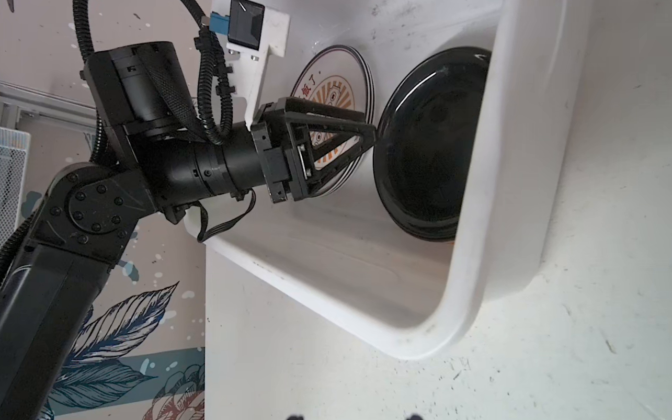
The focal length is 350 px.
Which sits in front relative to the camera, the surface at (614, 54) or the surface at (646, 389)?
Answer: The surface at (646, 389)
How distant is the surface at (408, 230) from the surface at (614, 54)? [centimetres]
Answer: 20 centimeters
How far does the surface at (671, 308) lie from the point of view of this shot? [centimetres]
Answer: 20 centimeters
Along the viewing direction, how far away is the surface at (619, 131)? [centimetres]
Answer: 23 centimeters
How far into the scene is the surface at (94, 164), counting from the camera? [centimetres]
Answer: 29 centimeters
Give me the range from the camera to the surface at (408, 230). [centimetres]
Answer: 33 centimeters
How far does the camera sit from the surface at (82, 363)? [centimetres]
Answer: 68 centimeters
